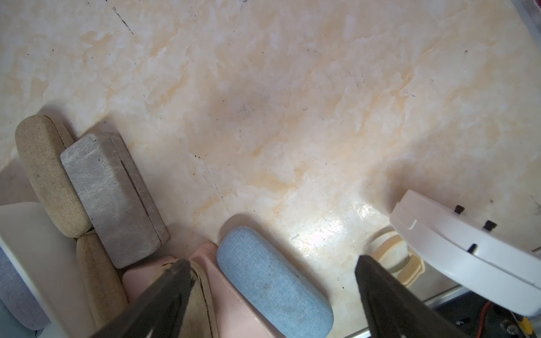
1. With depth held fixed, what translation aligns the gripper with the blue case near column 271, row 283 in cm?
left 0.2, then down 12.3
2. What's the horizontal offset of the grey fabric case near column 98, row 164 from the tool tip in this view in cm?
left 22.1
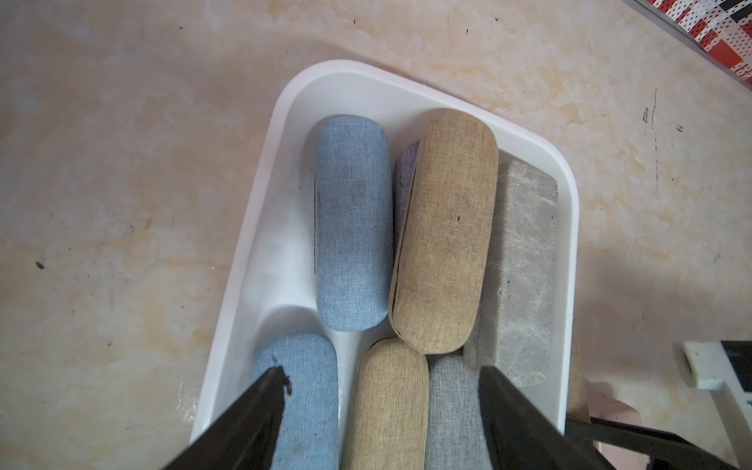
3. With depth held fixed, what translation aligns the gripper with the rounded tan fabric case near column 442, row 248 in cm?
right 4.2, then up 0.1
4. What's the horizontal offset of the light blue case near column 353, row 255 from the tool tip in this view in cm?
left 1.8
